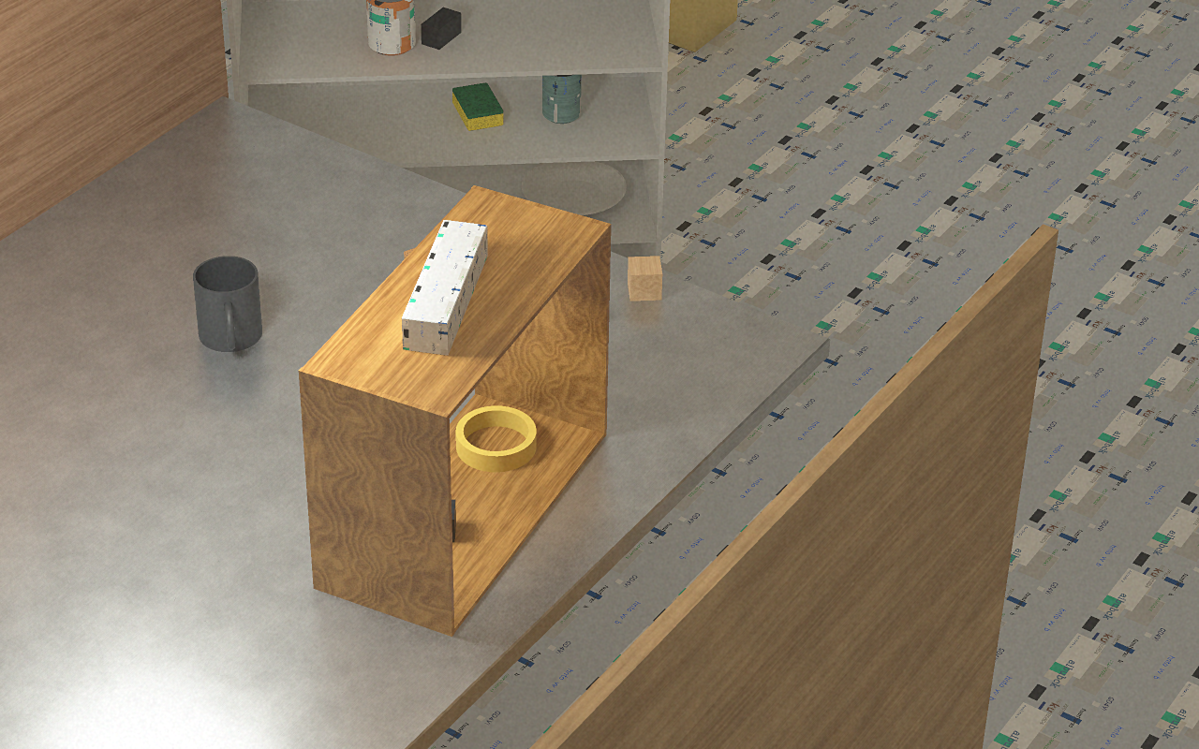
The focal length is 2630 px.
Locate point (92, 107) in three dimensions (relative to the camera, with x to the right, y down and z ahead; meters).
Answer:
(-0.667, -0.352, 3.461)

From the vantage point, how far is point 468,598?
2866mm

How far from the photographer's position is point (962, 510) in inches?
120.49

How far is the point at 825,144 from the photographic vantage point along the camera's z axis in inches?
190.23

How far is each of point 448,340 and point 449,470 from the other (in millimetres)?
136

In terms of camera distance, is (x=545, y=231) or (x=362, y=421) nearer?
(x=362, y=421)

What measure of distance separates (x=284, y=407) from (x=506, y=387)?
26.6 centimetres

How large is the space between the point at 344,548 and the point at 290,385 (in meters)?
0.400

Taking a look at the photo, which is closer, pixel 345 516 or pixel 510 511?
pixel 345 516

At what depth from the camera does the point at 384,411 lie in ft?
8.785

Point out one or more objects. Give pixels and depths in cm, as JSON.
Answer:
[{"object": "block", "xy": [644, 278], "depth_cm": 329.9}, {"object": "box", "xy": [445, 287], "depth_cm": 274.9}]

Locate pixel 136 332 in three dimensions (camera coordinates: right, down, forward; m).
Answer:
(-0.572, -0.051, 3.250)

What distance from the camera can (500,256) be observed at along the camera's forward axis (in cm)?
286.9

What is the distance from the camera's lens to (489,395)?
10.319 ft

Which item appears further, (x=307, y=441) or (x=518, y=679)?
(x=518, y=679)

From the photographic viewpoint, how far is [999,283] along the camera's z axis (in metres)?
2.904

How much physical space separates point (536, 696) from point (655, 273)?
0.713 meters

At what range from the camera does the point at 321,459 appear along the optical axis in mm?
2760
